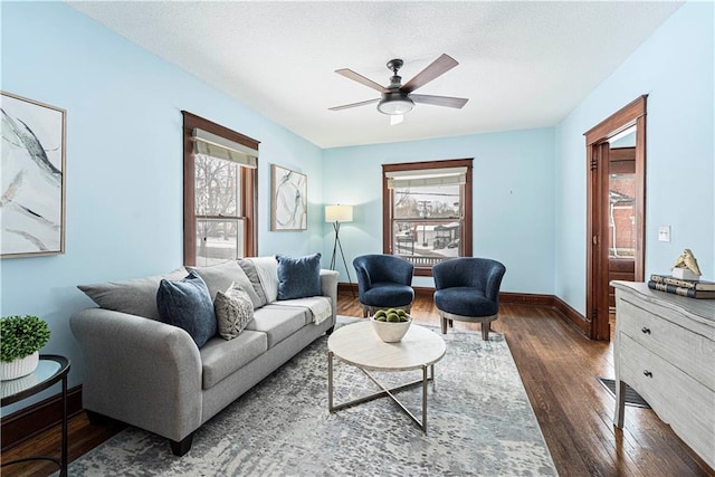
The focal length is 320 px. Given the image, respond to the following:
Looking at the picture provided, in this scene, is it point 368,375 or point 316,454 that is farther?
point 368,375

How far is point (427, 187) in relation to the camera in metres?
5.42

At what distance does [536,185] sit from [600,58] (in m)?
2.27

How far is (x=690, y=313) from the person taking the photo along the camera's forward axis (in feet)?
4.47

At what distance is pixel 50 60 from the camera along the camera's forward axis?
2.00 metres

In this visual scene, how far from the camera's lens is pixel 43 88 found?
197 cm

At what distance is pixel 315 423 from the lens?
78.0 inches

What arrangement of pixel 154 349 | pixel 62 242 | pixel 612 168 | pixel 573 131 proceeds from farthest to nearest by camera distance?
pixel 612 168 > pixel 573 131 > pixel 62 242 > pixel 154 349

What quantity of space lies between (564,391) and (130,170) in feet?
12.1

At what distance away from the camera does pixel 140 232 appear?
260 centimetres

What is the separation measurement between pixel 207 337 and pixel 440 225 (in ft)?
13.6

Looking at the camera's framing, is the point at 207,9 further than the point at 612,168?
No

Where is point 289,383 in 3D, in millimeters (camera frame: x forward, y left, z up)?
(2484, 520, -1118)

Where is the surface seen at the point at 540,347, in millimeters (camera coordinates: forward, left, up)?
(3227, -1827, -1095)

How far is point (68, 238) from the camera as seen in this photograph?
209 cm

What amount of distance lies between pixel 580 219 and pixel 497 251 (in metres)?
1.32

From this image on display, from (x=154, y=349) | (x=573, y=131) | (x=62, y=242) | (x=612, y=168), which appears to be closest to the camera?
(x=154, y=349)

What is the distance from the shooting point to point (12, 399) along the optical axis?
49.9 inches

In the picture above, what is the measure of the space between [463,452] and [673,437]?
1.28 meters

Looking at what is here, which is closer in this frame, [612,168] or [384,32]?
[384,32]

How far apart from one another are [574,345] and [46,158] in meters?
4.60

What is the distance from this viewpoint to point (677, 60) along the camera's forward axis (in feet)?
7.15

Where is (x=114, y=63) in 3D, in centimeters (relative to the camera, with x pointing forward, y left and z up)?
(238, 180, 130)
